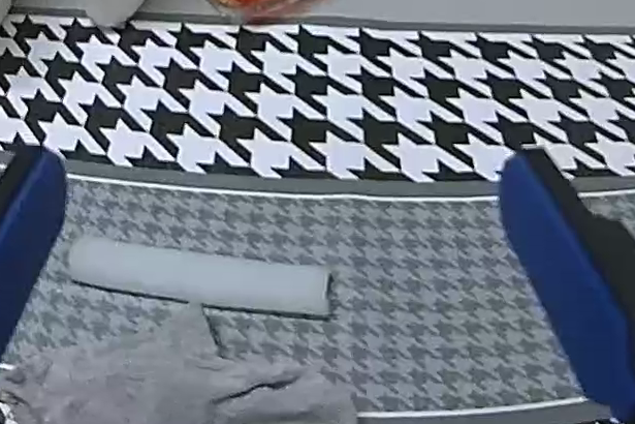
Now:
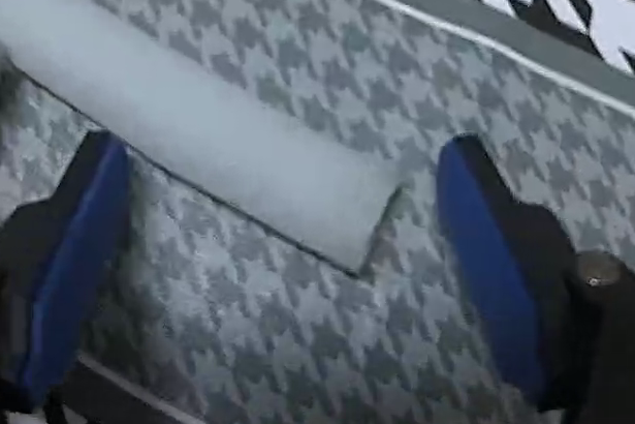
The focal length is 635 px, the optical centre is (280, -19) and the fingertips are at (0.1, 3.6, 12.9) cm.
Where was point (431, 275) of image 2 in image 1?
[364, 306]
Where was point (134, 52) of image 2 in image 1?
[183, 262]
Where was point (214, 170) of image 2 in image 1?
[242, 296]
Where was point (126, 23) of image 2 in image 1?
[165, 250]
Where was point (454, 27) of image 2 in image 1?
[328, 196]
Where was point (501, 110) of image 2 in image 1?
[367, 225]
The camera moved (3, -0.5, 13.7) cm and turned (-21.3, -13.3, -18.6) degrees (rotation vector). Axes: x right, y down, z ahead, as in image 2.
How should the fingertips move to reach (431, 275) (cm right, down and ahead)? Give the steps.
Same point in image 1: (364, 306)
Lens distortion: too large to triangulate
Estimated depth ≈ 11.4 cm
Right of the camera ≈ 3.0 cm
Down from the camera ≈ 5.8 cm
Offset = (right, down, depth) − fingertips = (3.0, 5.8, 11.4) − (0.1, 3.6, 12.9) = (2.9, 2.2, -1.5) cm
Would closing now pinch that exact spot? maybe
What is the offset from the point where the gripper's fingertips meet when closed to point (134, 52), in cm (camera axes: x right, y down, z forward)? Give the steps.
Same point in image 1: (183, 262)
Lens distortion: too large to triangulate
Estimated depth ≈ 12.9 cm
Right of the camera = (x − centre x) × depth ÷ focal length = (134 − 280) × 12.9 ÷ 635 = -3.0 cm
Down from the camera = (y − centre y) × depth ÷ focal length = (52 − (-19)) × 12.9 ÷ 635 = 1.4 cm
Offset = (right, down, depth) − fingertips = (-3.0, 1.4, 12.9) − (0.1, 3.6, 12.9) = (-3.1, -2.2, 0.0) cm
Would closing now pinch that exact spot? no
